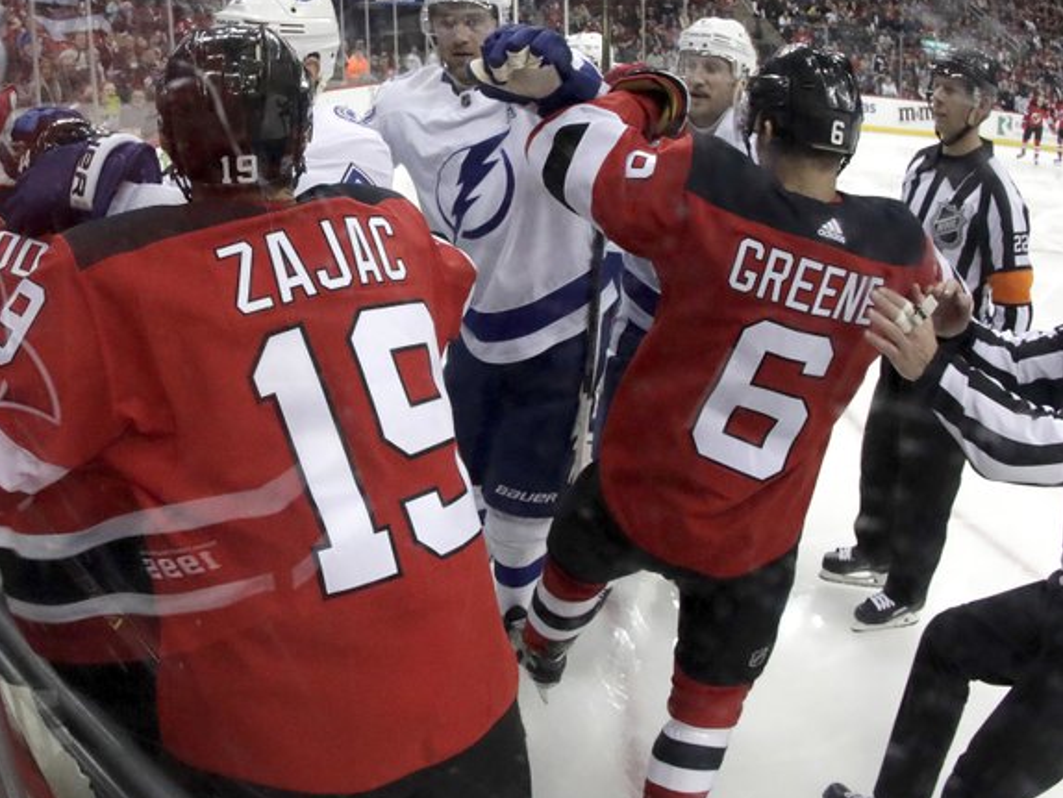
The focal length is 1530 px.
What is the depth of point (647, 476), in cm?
335.8
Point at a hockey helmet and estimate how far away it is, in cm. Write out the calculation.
Location: (234, 108)
Edge pixels: (213, 24), (256, 186)
Apparent span = √((256 - 213)² + (186 - 24)²) = 168 px
Actual span ≈ 26.7 cm
Distance from the camera = focal length · actual span / apparent span = 1530 · 26.7 / 168 = 243.2 cm
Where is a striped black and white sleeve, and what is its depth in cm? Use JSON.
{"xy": [1056, 426], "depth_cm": 288.9}
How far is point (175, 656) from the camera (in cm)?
254.4
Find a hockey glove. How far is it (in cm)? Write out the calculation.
Location: (534, 69)
Edge pixels: (482, 54), (602, 89)
Apparent span = √((602 - 482)² + (89 - 54)²) = 125 px
Actual span ≈ 26.4 cm
Distance from the camera = focal length · actual span / apparent span = 1530 · 26.4 / 125 = 323.1 cm
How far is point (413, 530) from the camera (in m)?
2.697
